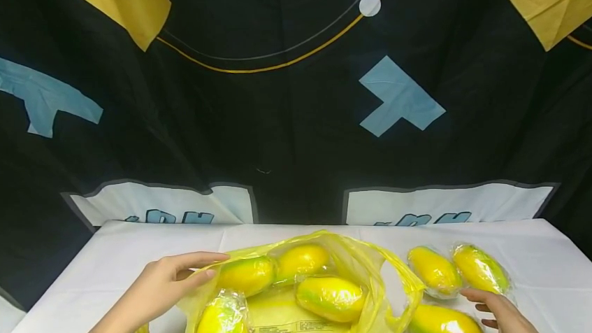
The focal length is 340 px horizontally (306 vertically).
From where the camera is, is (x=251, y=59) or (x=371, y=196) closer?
(x=251, y=59)

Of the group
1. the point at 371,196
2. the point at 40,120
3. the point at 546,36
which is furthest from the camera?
the point at 371,196

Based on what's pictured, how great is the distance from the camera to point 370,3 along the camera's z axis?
0.444m

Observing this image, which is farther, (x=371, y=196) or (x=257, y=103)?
(x=371, y=196)

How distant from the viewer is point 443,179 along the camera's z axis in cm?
64.5

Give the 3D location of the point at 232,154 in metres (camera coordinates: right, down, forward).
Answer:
(-0.115, -0.023, 0.625)

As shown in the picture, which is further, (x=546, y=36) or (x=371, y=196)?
(x=371, y=196)

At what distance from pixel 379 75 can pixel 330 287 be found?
0.355m

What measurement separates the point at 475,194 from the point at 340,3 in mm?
483

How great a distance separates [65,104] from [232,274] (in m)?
0.398

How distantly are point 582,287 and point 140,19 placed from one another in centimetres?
87.7

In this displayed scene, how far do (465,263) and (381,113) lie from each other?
31.7cm

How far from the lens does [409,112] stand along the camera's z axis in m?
0.549

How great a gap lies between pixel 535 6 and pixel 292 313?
1.996 ft

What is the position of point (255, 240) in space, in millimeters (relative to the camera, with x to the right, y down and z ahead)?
(-82, 168, 689)

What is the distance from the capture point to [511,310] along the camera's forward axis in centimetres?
38.3

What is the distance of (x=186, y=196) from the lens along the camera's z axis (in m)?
0.696

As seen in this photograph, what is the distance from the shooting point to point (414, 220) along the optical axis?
721 millimetres

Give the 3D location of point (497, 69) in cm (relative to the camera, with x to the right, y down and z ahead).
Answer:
(30.8, -16.5, 51.2)

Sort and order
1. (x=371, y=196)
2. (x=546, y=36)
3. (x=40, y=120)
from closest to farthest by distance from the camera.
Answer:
(x=546, y=36) → (x=40, y=120) → (x=371, y=196)

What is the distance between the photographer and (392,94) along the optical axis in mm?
518

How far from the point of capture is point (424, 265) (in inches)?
21.64

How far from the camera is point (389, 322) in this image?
0.436 m
